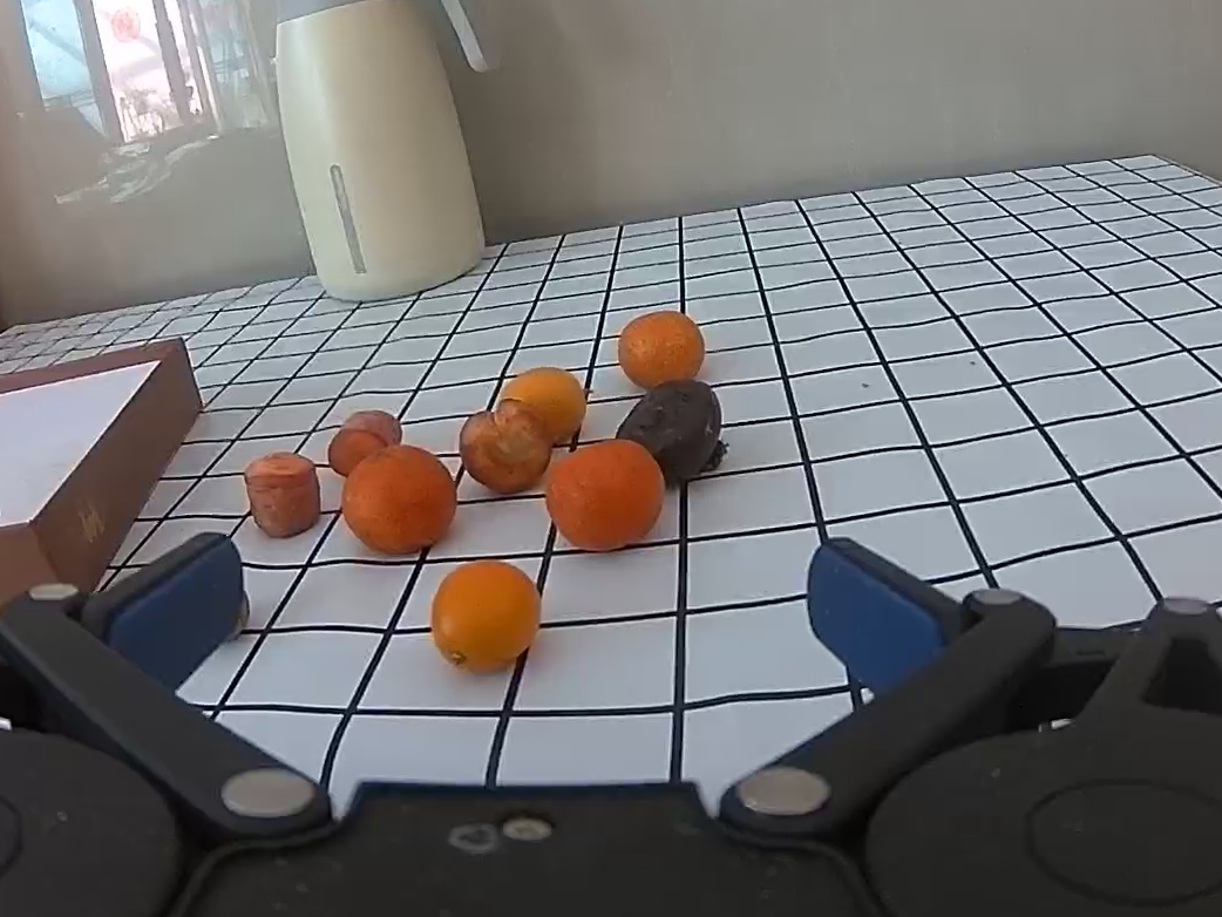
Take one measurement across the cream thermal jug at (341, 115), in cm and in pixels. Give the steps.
Physical size ≈ 12.6 cm
Opposite edges: (282, 127), (451, 95)
Size in pixels = √((451 - 282)² + (127 - 95)²) = 172 px
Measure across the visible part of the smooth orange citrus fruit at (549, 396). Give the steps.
Physical size ≈ 3.3 cm
Opposite edges: (522, 373), (581, 424)
Size in pixels = √((581 - 522)² + (424 - 373)²) = 78 px
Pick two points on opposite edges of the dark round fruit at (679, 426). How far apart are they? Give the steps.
Physical size ≈ 3.8 cm
Opposite edges: (645, 395), (718, 463)
Size in pixels = √((718 - 645)² + (463 - 395)²) = 100 px
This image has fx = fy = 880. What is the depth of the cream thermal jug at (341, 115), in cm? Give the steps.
Depth = focal length × physical size / size in pixels = 880 × 12.6 / 172 = 64.5 cm
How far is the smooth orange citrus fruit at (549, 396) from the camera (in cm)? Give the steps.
Depth = focal length × physical size / size in pixels = 880 × 3.3 / 78 = 37.2 cm
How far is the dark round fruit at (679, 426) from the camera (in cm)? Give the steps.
Depth = focal length × physical size / size in pixels = 880 × 3.8 / 100 = 33.4 cm
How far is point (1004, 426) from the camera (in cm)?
30.3
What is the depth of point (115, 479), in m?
0.37
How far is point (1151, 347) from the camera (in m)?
0.32
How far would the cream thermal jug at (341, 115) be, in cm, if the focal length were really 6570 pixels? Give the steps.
Depth = focal length × physical size / size in pixels = 6570 × 12.6 / 172 = 481.3 cm
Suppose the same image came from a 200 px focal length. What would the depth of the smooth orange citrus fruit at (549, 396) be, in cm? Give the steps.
Depth = focal length × physical size / size in pixels = 200 × 3.3 / 78 = 8.5 cm
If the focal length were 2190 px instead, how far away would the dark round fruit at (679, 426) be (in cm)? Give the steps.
Depth = focal length × physical size / size in pixels = 2190 × 3.8 / 100 = 83.2 cm
